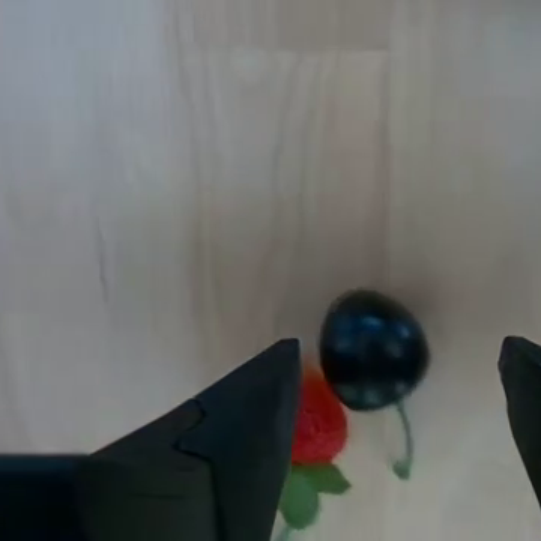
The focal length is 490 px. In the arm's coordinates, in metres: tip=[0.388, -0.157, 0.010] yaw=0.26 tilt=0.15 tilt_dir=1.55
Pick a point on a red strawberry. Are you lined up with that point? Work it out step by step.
Red strawberry: at (319, 424)
Spot straight below the gripper: (388, 356)
Error right in the picture ≈ -0.016 m
Error up in the picture ≈ -0.021 m
Picture right, in the arm's axes = (cos(yaw), sin(yaw)) = (cos(0.26), sin(0.26)) = (0.966, 0.257)
Picture up, in the arm's axes = (-sin(yaw), cos(yaw)) = (-0.257, 0.966)
Move = error right × picture right + error up × picture up = -0.016 × (0.966, 0.257) + (-0.021) × (-0.257, 0.966) = (-0.010, -0.024) m
Goal = tip + move = (0.388, -0.157) + (-0.010, -0.024) = (0.378, -0.181) m
Distance to move = √((-0.010)² + (-0.024)²) = 0.026 m
Lined up (within 0.02 m)? 0.026 ≥ 0.02, so no
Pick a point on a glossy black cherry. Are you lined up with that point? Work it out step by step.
Glossy black cherry: at (371, 350)
Spot straight below the gripper: (388, 356)
Error right in the picture ≈ -0.004 m
Error up in the picture ≈ 0.001 m
Picture right, in the arm's axes = (cos(yaw), sin(yaw)) = (cos(0.26), sin(0.26)) = (0.966, 0.257)
Picture up, in the arm's axes = (-sin(yaw), cos(yaw)) = (-0.257, 0.966)
Move = error right × picture right + error up × picture up = -0.004 × (0.966, 0.257) + 0.001 × (-0.257, 0.966) = (-0.004, 0.000) m
Goal = tip + move = (0.388, -0.157) + (-0.004, 0.000) = (0.384, -0.157) m
Distance to move = √((-0.004)² + 0.000²) = 0.004 m
Lined up (within 0.02 m)? 0.004 < 0.02, so yes
